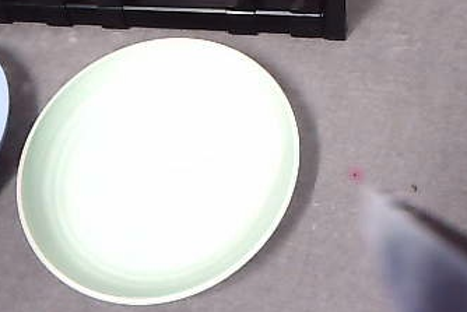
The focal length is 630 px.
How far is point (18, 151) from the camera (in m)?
0.495
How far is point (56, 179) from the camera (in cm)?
47.1
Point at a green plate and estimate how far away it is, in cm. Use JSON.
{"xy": [161, 157], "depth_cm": 46.1}
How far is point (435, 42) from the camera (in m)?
0.459
